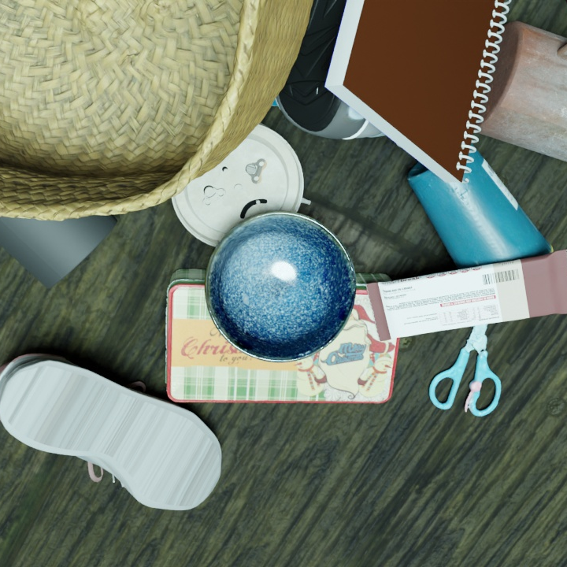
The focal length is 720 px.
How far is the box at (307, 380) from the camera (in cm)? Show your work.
Endpoints: (166, 340), (398, 342)
True span ≈ 20.6 cm
Apparent span = sqrt((398 - 166)^2 + (342 - 340)^2) = 232 px
Depth = focal length * true span / apparent span = 720 * 20.6 / 232 = 63.9 cm
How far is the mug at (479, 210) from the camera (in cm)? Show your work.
Endpoints: (410, 170), (552, 250)
True span ≈ 13.7 cm
Apparent span = sqrt((552 - 410)^2 + (250 - 170)^2) = 163 px
Depth = focal length * true span / apparent span = 720 * 13.7 / 163 = 60.5 cm
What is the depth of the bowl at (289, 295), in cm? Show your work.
Endpoints: (204, 284), (356, 284)
True span ≈ 11.9 cm
Apparent span = 356 - 204 = 152 px
Depth = focal length * true span / apparent span = 720 * 11.9 / 152 = 56.4 cm
